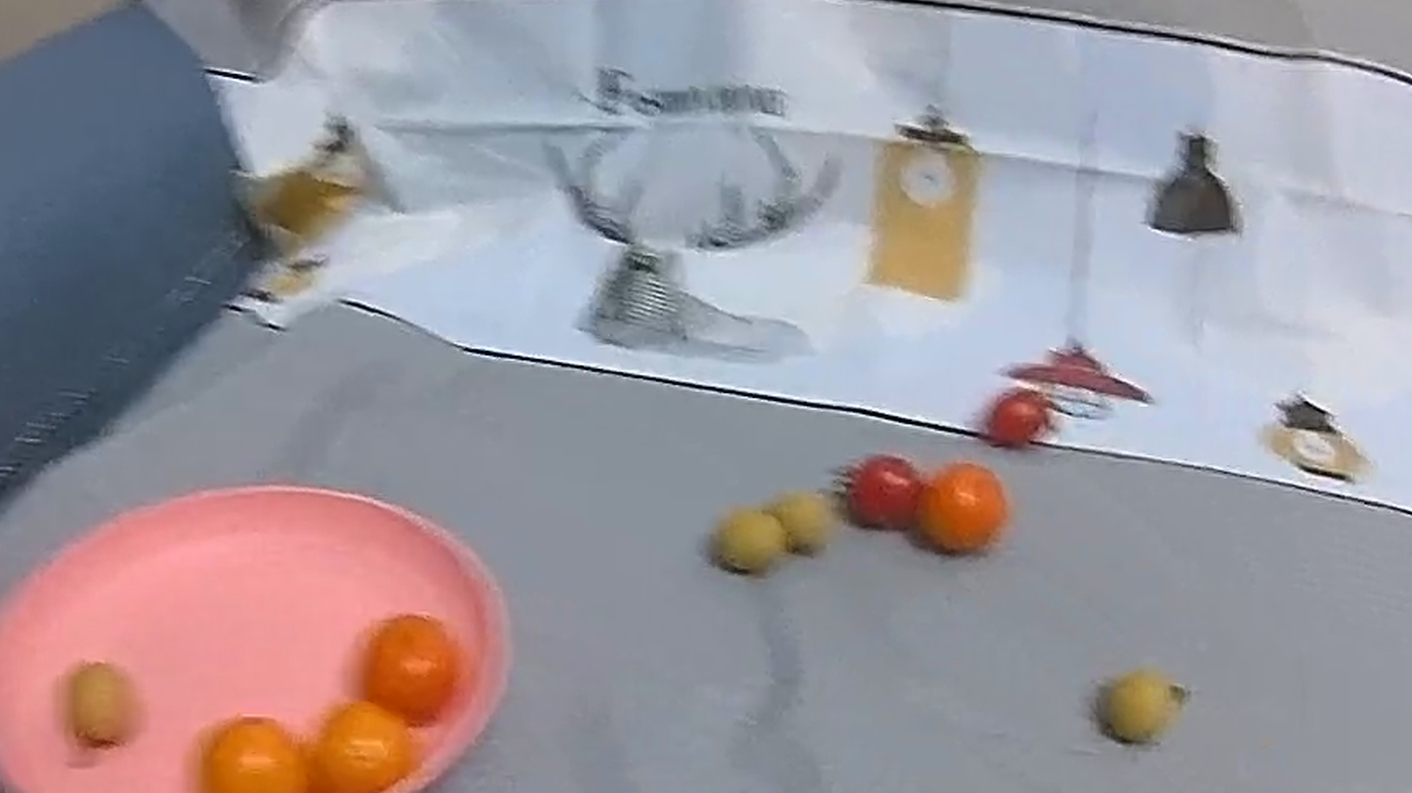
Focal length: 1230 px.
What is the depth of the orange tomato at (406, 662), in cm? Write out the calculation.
Actual span ≈ 3.6 cm
Edges: (367, 643), (456, 687)
Apparent span = √((456 - 367)² + (687 - 643)²) = 99 px
Depth = focal length × actual span / apparent span = 1230 × 3.6 / 99 = 44.7 cm
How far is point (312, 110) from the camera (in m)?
0.70
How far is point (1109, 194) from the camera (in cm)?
66.3
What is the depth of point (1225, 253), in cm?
63.4
